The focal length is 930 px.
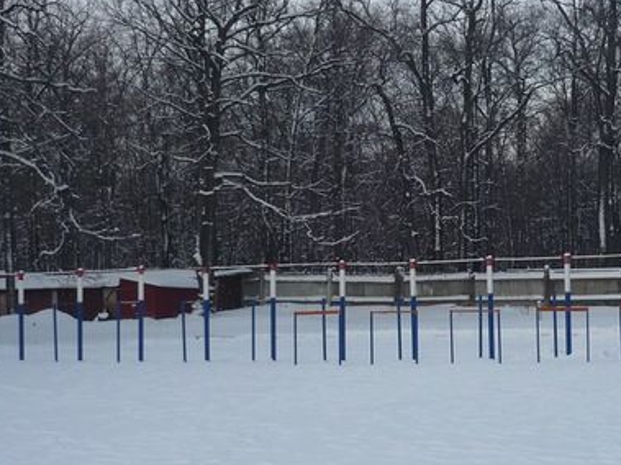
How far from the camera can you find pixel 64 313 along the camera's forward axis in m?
29.1

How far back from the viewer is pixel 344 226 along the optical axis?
130ft

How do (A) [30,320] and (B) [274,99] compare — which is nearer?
(A) [30,320]

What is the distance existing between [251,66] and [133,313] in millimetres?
10459

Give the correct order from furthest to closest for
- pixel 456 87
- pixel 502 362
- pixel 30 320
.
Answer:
pixel 456 87 → pixel 30 320 → pixel 502 362

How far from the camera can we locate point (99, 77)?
38.7 meters

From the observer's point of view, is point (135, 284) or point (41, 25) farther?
point (41, 25)

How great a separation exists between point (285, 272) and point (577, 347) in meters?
14.2

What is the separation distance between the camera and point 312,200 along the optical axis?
39.5 meters

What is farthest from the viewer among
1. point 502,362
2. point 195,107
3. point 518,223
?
point 518,223

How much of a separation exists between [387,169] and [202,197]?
446 inches

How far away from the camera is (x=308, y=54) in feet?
109

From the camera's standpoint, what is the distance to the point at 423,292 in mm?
30035

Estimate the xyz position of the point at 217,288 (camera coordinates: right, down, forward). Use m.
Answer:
(-2.92, 1.78, 29.57)

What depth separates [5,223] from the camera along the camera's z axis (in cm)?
3943

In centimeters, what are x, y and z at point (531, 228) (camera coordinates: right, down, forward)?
(1133, -21, 4714)

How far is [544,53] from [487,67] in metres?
4.11

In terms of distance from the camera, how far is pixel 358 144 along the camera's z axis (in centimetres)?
3893

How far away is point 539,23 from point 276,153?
1508 centimetres

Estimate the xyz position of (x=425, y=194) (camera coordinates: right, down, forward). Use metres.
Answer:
(4.15, -1.39, 33.53)

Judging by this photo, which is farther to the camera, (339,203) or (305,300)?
(339,203)

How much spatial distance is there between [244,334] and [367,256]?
18.1 m

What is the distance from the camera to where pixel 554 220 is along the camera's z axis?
47.5 m
